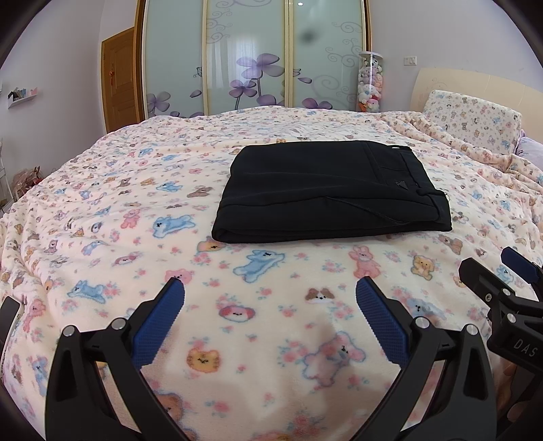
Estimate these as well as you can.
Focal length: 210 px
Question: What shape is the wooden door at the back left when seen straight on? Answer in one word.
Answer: Rectangular

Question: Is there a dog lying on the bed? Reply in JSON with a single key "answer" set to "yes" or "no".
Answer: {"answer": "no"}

Question: How far from the fleece blanket at [271, 305] is the black trousers at [332, 191]?
Answer: 131 millimetres

Question: distance from camera to the surface at [323, 180]?
Answer: 232 millimetres

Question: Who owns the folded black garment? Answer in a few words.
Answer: Can't tell from the photo.

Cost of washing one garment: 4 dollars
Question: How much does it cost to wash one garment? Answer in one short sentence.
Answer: Washing one garment costs 4 dollars.

